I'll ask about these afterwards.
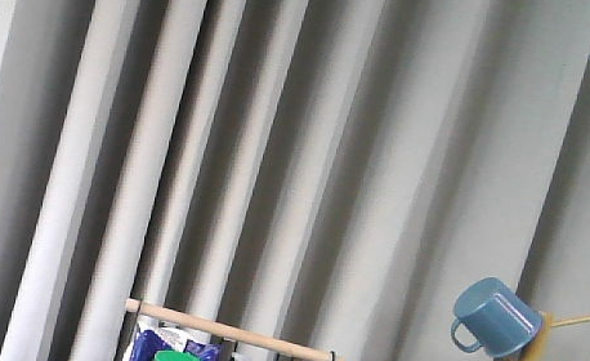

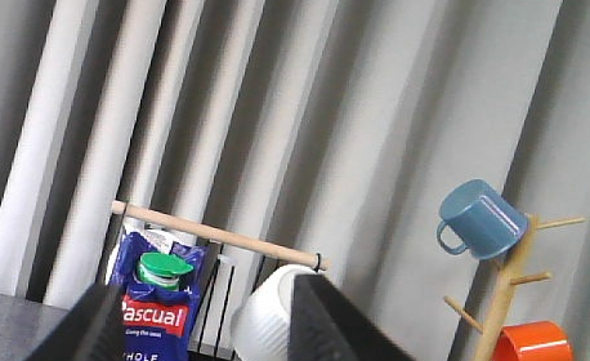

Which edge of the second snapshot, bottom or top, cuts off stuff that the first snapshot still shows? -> top
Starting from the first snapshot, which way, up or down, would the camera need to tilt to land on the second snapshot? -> down
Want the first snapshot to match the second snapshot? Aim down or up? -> down
